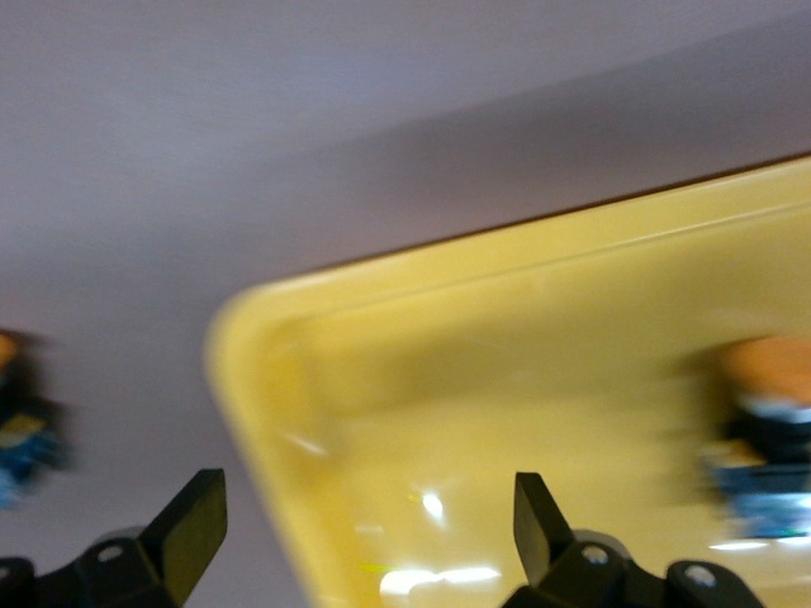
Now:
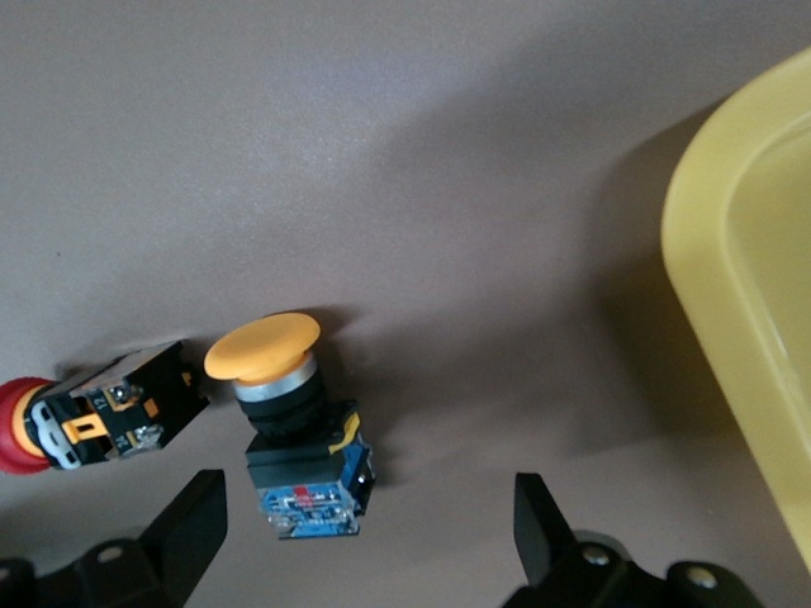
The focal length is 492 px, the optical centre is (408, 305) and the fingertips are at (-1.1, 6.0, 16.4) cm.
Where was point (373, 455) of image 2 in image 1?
[59, 445]
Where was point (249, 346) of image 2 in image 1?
out of view
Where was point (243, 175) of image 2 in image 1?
out of view
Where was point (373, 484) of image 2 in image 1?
[50, 467]
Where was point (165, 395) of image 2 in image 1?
out of view
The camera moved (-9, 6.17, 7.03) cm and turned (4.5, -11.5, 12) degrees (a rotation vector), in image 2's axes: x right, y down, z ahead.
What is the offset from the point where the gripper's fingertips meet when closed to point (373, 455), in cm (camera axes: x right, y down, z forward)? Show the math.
Same point in image 1: (59, 445)
Lens distortion: small
Without the rotation = (59, 445) rotated by (-4.5, 11.5, -12) degrees = (218, 526)
Shift in x = 218 − 373 = -155 px
Pixels from centre = 218 − 408 = -190 px
Depth = (focal length × move right − pixels from centre × move ahead) ÷ shift = (492 × (-9) − (-190) × 7.03) ÷ (-155) = (-4428 − (-1335.7)) ÷ (-155) = -3092.3 ÷ (-155) = 20.0 cm
Right of the camera = (x − centre x) × depth ÷ focal length = (373 − 408) × 20.0 ÷ 492 = -1.4 cm
Down from the camera = (y − centre y) × depth ÷ focal length = (455 − 305) × 20.0 ÷ 492 = 6.1 cm
From the fingertips = (right, down, depth) − fingertips = (-1.4, 6.1, 20.0) − (-1.1, 6.0, 16.4) = (-0.3, 0.1, 3.6) cm
Is that point where the fingertips would close? no
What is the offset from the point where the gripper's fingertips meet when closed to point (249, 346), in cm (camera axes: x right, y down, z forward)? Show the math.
Same point in image 1: out of view, so can't triangulate
Depth by eye ≈ 16.0 cm
Right of the camera = (x − centre x) × depth ÷ focal length = (249 − 408) × 16.0 ÷ 492 = -5.2 cm
Down from the camera = (y − centre y) × depth ÷ focal length = (346 − 305) × 16.0 ÷ 492 = 1.3 cm
From the fingertips = (right, down, depth) − fingertips = (-5.2, 1.3, 16.0) − (-1.1, 6.0, 16.4) = (-4.1, -4.7, -0.4) cm
Is that point where the fingertips would close? no
